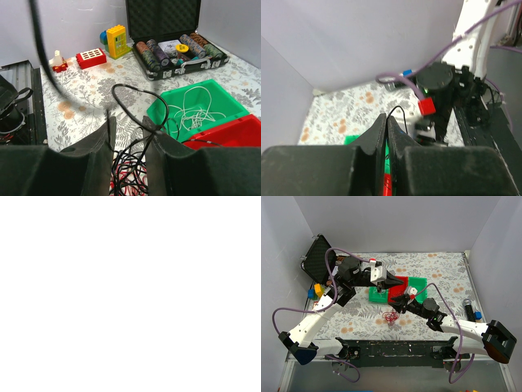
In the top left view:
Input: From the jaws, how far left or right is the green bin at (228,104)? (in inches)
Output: right 8.7 in
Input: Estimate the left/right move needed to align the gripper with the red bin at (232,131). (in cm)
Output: right 20.8 cm
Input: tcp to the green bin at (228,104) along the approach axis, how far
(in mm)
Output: ~141 mm
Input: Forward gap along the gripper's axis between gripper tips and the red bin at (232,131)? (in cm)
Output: ~7.8 cm
